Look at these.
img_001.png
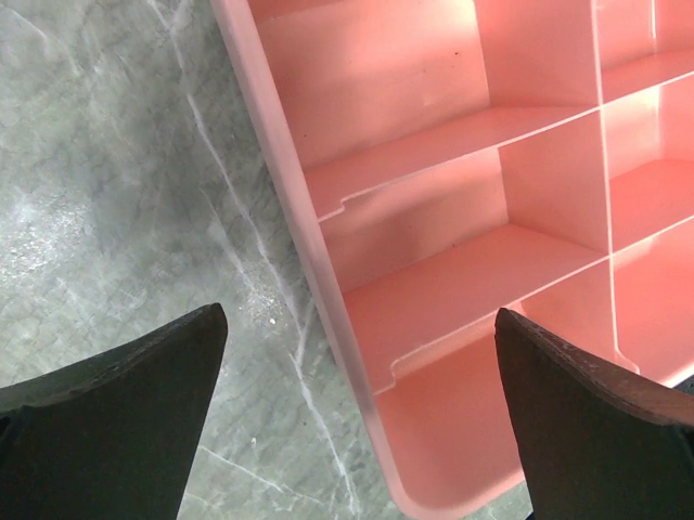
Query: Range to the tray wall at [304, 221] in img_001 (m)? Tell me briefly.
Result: Somewhere near 0.118 m.
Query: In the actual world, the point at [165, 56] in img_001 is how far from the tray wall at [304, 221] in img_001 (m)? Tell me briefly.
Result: Best guess: 0.100 m.
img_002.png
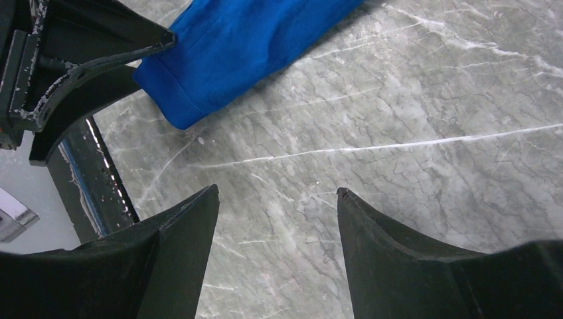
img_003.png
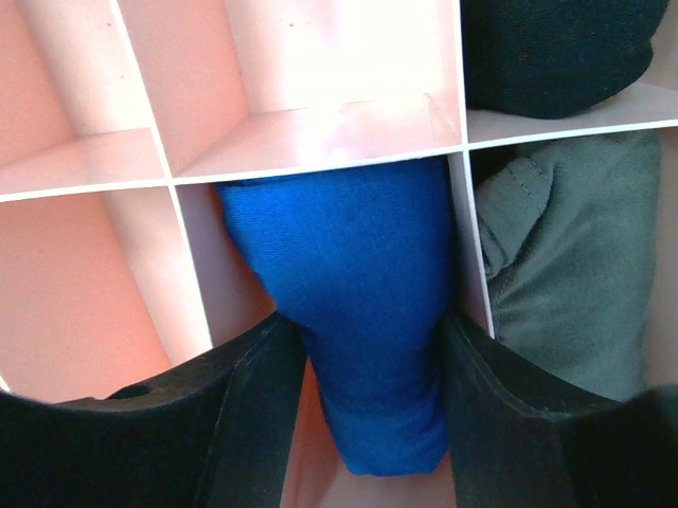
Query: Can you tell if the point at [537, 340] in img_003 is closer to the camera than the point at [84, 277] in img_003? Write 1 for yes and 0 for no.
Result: 1
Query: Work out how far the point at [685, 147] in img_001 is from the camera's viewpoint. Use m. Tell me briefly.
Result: It's about 0.243 m away.
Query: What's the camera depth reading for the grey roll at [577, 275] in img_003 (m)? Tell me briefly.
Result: Somewhere near 0.111 m.
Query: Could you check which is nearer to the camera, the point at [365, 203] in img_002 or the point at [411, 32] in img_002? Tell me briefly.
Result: Closer: the point at [365, 203] in img_002
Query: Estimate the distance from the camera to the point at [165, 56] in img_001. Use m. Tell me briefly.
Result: 0.173 m.
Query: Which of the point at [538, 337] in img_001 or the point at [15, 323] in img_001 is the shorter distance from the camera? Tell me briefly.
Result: The point at [538, 337] in img_001 is nearer.
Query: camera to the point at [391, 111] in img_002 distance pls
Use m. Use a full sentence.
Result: The camera is 0.205 m from the point at [391, 111] in img_002.
